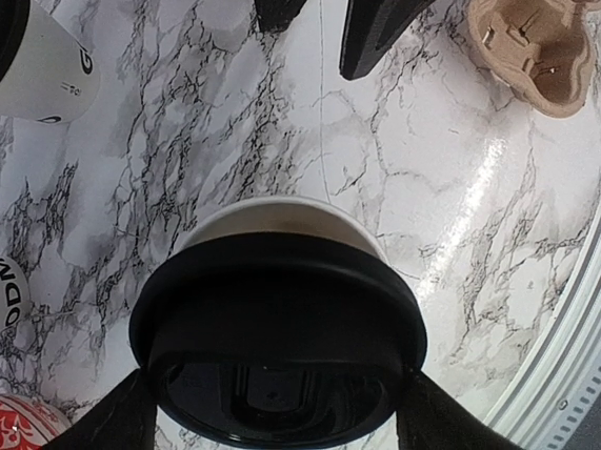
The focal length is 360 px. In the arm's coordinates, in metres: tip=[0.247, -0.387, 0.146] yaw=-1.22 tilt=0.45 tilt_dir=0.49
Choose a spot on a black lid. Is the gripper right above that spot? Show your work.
Black lid: pixel (276, 340)
Going straight down, the gripper lands at: (275, 389)
Offset right in the picture ≈ 0.002 m
Offset up in the picture ≈ 0.027 m
Picture right, in the arm's axes = (cos(yaw), sin(yaw)) = (cos(-1.22), sin(-1.22)) = (0.344, -0.939)
Picture up, in the arm's axes = (-sin(yaw), cos(yaw)) = (0.939, 0.344)
Move = offset right × picture right + offset up × picture up = 0.002 × (0.344, -0.939) + 0.027 × (0.939, 0.344) = (0.026, 0.007) m
Target = tip + move = (0.247, -0.387) + (0.026, 0.007) = (0.273, -0.380) m
Length of the move = √(0.026² + 0.007²) = 0.027 m
Lined up (within 0.02 m)? 0.027 ≥ 0.02, so no
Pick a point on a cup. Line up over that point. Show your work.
Cup: pixel (2, 58)
Going straight down, the gripper lands at: (275, 389)
Offset right in the picture ≈ -0.137 m
Offset up in the picture ≈ 0.131 m
Picture right, in the arm's axes = (cos(yaw), sin(yaw)) = (cos(-1.22), sin(-1.22)) = (0.344, -0.939)
Picture up, in the arm's axes = (-sin(yaw), cos(yaw)) = (0.939, 0.344)
Move = offset right × picture right + offset up × picture up = -0.137 × (0.344, -0.939) + 0.131 × (0.939, 0.344) = (0.076, 0.174) m
Target = tip + move = (0.247, -0.387) + (0.076, 0.174) = (0.323, -0.213) m
Length of the move = √(0.076² + 0.174²) = 0.190 m
Lined up before moving (within 0.02 m)? 0.190 ≥ 0.02, so no
